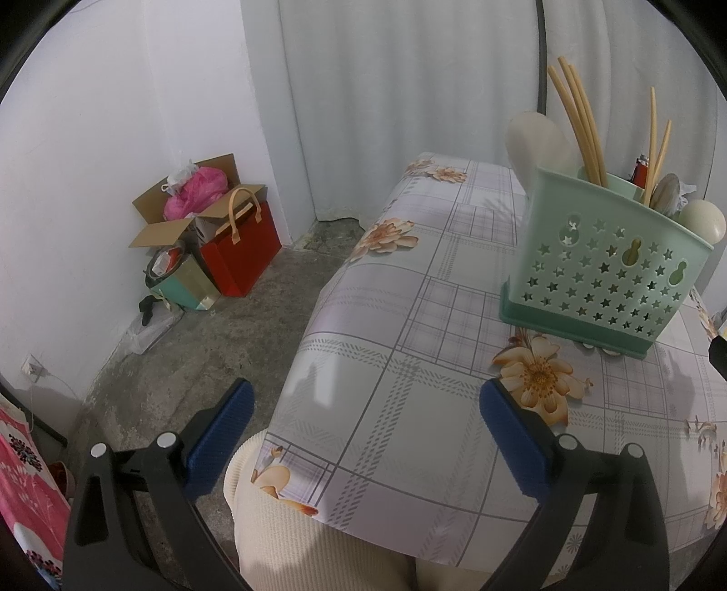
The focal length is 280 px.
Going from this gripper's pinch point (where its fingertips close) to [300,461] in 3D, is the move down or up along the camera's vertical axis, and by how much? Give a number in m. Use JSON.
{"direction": "down", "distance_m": 0.064}

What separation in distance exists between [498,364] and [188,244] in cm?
107.0

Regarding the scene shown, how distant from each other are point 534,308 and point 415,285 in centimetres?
11.5

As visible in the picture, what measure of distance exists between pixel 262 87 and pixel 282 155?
1.000 ft

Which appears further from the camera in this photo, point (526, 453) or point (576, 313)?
point (576, 313)

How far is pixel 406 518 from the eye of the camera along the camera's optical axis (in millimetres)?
129

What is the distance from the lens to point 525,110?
66.6cm

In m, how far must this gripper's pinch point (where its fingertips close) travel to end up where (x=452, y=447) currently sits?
0.086

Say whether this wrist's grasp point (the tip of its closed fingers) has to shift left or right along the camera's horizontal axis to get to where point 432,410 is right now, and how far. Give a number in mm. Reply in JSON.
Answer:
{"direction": "right", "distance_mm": 47}

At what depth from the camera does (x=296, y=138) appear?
3.260 feet

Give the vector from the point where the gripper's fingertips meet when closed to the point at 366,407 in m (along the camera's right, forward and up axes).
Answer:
(0.002, 0.052, -0.035)

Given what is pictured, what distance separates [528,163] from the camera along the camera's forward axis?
14.8cm

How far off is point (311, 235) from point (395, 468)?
1206 millimetres

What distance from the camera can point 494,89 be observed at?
64.6 centimetres

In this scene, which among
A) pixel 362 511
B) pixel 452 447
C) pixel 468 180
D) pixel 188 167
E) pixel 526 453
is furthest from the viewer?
pixel 188 167

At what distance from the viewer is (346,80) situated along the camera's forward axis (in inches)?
30.67

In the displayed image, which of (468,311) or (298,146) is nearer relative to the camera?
(468,311)

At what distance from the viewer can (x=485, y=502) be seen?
5.07 inches

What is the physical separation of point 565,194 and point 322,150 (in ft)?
3.647

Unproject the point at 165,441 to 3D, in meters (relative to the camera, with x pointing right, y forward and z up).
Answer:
(-0.059, 0.060, -0.040)

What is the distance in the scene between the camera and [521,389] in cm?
18.1

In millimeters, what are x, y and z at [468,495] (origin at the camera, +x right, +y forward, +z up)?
(64, 134, -116)

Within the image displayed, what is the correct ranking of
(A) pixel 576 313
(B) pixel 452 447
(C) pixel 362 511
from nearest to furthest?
(C) pixel 362 511 < (B) pixel 452 447 < (A) pixel 576 313

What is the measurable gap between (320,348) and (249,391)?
0.128 m

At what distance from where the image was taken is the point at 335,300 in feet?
0.876

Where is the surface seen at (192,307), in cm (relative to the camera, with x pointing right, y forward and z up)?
(-68.7, 96.9, -0.5)
